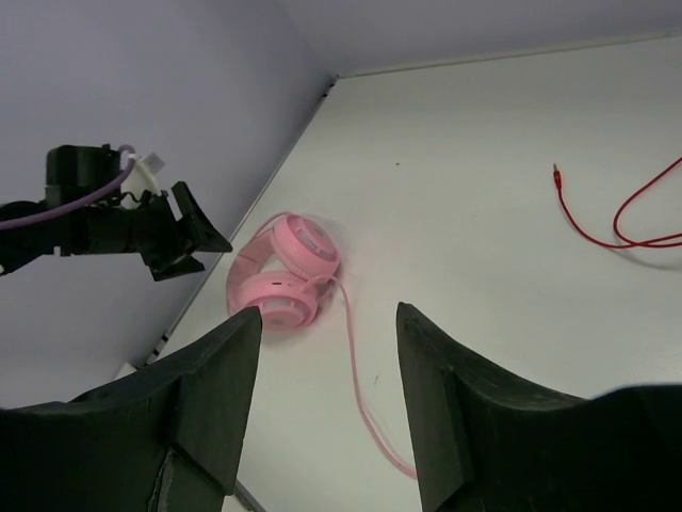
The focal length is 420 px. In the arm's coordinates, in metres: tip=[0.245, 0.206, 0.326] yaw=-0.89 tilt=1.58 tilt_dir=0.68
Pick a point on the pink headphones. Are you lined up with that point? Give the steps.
Pink headphones: pixel (282, 277)
Going straight down, the gripper lands at: (537, 482)
Gap right in the picture ≈ -0.211 m
Gap up in the picture ≈ 0.237 m
Picture right, in the arm's axes = (cos(yaw), sin(yaw)) = (cos(-0.89), sin(-0.89)) = (0.629, -0.777)
Picture up, in the arm's axes = (-sin(yaw), cos(yaw)) = (0.777, 0.629)
Move = gap right × picture right + gap up × picture up = -0.211 × (0.629, -0.777) + 0.237 × (0.777, 0.629) = (0.051, 0.313) m
Goal = tip + move = (0.245, 0.206) + (0.051, 0.313) = (0.296, 0.519) m
Length of the move = √(0.051² + 0.313²) = 0.317 m
Lined up (within 0.02 m)? 0.317 ≥ 0.02, so no
